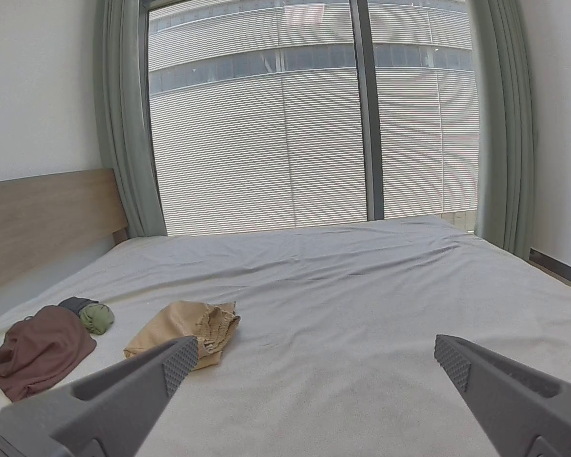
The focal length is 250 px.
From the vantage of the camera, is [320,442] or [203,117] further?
[203,117]

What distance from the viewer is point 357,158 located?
1524 millimetres

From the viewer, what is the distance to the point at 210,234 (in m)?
1.692

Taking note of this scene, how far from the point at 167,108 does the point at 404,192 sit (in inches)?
64.14

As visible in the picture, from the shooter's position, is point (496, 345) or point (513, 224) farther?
point (513, 224)

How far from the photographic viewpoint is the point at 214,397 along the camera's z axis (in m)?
0.425

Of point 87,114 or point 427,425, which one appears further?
point 87,114

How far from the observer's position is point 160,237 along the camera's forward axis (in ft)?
5.189

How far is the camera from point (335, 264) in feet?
3.057

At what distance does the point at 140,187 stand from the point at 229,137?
0.643 m

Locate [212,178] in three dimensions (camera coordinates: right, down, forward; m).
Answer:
(-0.472, -0.317, 1.599)

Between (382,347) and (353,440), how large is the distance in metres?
0.214

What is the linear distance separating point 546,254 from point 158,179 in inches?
103.01

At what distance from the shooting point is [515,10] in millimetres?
891

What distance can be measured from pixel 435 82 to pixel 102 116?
212.7 cm

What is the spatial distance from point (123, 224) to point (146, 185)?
0.309m

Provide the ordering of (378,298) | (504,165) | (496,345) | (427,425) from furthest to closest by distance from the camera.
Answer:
(504,165)
(378,298)
(496,345)
(427,425)

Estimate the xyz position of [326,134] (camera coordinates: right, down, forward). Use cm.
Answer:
(24.4, -58.2, 149.8)

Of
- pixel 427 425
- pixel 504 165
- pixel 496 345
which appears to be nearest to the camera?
pixel 427 425

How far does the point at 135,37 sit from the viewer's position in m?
1.242

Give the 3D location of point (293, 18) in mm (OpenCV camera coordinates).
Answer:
(15, -1330, 1318)

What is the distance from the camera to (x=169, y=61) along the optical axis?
144.1 cm

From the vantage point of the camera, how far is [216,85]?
1465 mm
